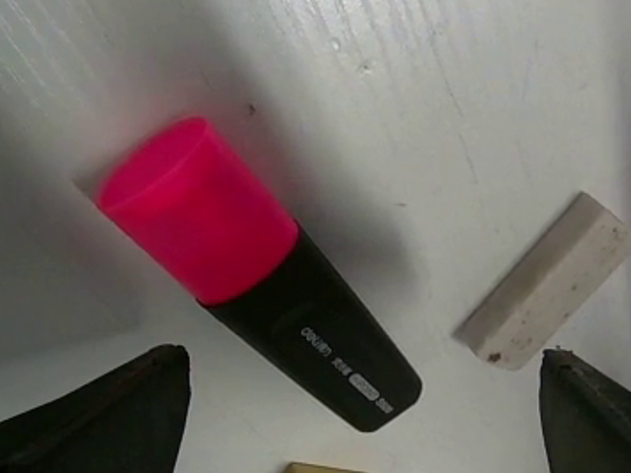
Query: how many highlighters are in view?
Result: Just one.
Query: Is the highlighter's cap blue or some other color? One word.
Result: Pink.
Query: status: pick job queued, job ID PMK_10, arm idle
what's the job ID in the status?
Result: PMK_10
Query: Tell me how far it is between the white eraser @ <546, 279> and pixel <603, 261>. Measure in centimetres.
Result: 1.8 cm
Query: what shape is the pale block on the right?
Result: It's a rectangular block.
